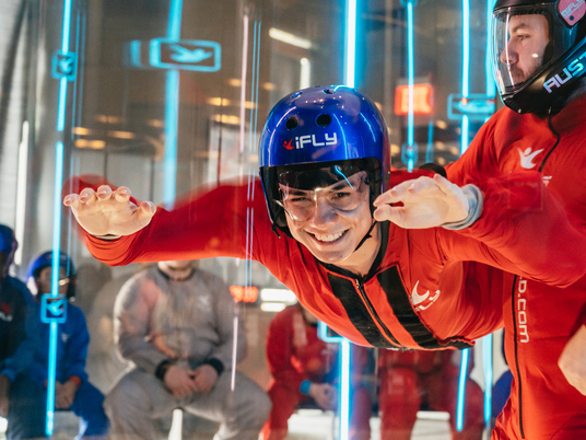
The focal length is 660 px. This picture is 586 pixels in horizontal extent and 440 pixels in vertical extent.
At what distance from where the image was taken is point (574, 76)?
131cm

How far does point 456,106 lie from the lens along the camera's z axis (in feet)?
6.84

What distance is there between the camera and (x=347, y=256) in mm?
1392

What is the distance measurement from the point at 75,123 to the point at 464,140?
4.80 feet

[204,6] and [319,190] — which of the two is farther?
[204,6]

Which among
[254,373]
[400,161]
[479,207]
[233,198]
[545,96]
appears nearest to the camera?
[479,207]

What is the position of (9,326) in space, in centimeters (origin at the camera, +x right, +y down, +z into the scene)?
(-109, 41, 260)

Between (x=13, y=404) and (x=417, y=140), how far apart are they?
1819 millimetres

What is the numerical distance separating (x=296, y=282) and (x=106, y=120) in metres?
1.28

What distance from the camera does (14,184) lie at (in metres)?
2.61

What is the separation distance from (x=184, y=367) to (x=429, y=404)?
100 centimetres

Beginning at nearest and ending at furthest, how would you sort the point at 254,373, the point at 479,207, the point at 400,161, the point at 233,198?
the point at 479,207 → the point at 233,198 → the point at 400,161 → the point at 254,373

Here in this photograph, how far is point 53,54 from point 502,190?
205cm

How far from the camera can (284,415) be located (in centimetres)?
266

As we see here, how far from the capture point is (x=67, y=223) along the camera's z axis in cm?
257

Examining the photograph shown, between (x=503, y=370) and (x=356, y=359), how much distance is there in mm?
585

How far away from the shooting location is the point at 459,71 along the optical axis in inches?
86.8

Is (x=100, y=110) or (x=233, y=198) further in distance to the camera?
(x=100, y=110)

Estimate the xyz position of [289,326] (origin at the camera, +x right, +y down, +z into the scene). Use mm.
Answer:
(-14, 430, 2671)

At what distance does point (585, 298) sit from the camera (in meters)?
1.30

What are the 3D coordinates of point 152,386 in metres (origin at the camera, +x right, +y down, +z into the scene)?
(-0.53, 0.63, 2.52)

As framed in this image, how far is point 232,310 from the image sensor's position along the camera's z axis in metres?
2.49

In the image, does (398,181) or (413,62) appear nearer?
(398,181)
